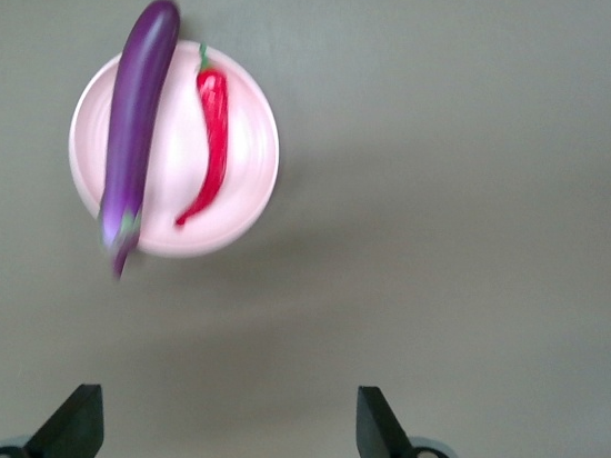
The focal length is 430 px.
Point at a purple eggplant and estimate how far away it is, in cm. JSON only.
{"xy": [150, 45], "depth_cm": 35.0}
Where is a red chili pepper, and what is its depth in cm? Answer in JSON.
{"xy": [212, 86], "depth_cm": 39.5}
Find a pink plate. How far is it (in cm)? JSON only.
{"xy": [180, 149], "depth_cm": 42.3}
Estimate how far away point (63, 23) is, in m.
0.396
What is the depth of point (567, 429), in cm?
53.8
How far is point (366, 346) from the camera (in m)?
0.496
